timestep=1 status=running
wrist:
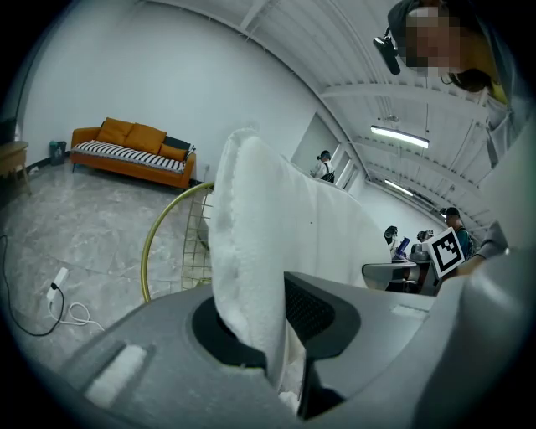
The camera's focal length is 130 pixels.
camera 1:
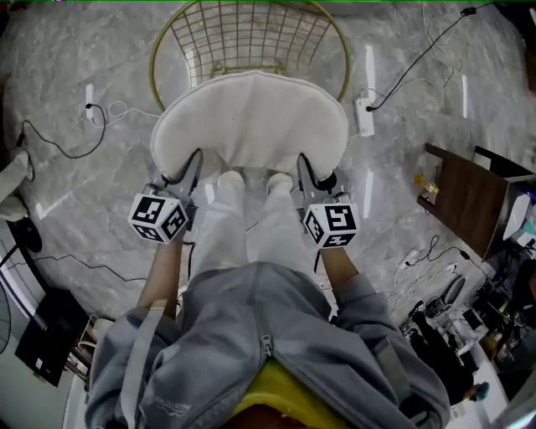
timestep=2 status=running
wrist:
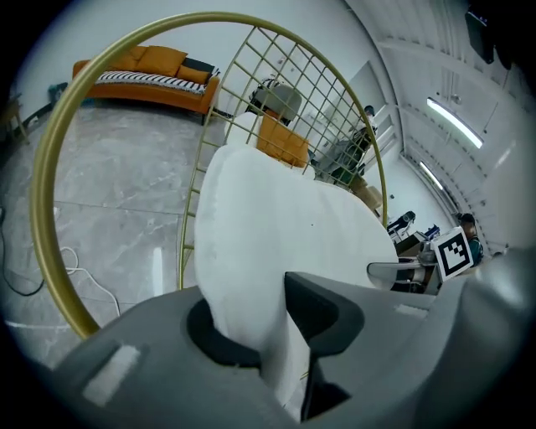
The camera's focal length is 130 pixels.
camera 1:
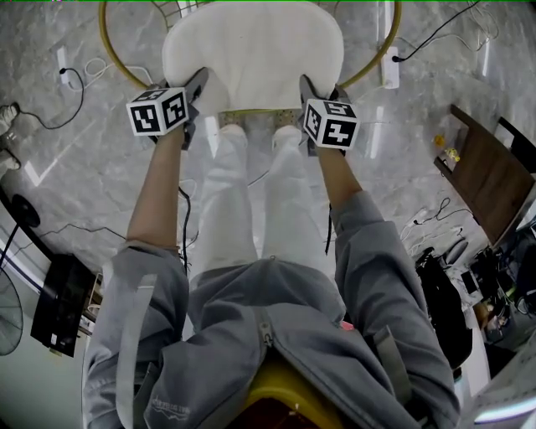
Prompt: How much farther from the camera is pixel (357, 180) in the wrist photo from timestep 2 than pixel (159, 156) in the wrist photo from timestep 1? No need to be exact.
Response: 7 ft.

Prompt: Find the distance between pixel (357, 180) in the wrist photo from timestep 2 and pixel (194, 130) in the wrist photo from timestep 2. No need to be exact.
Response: ~13 ft.

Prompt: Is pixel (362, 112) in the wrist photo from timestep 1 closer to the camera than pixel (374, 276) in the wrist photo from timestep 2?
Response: No.

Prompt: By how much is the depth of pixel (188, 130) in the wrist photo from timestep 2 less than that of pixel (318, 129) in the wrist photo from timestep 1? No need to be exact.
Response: 5 ft.

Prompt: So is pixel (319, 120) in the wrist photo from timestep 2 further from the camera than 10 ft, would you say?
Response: No.

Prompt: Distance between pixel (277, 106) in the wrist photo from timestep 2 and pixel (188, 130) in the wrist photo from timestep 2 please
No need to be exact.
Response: ~3 ft.

